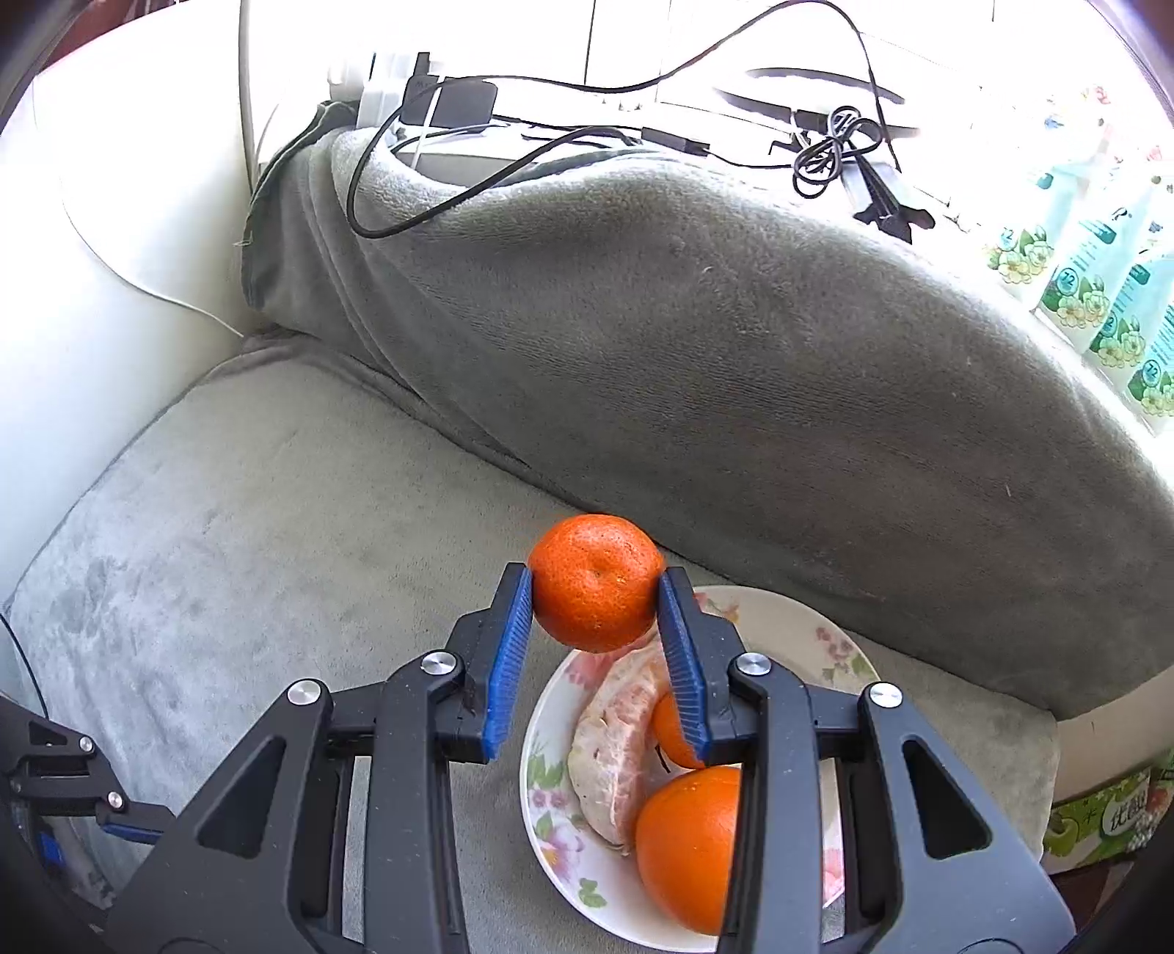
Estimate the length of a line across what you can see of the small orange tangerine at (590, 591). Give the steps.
Real size ~ 3.9 cm
Edges: (578, 649), (607, 514)
Size in the image = sqrt((607 - 578)**2 + (649 - 514)**2) = 138 px
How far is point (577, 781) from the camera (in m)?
0.148
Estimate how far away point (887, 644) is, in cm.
22.0
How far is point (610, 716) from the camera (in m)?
0.156
